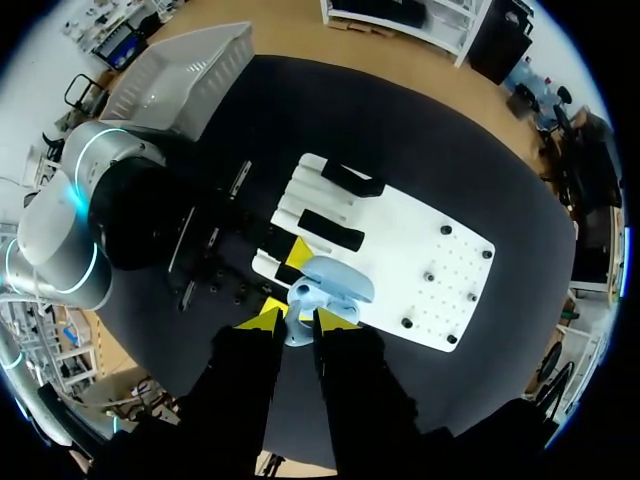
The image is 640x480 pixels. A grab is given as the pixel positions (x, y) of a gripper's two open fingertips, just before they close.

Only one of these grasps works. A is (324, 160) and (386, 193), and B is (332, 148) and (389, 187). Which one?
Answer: A

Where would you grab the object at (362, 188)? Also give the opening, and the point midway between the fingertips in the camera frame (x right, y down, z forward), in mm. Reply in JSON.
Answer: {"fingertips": [[344, 199], [358, 168]], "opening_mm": 42, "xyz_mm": [50, -56, 231]}

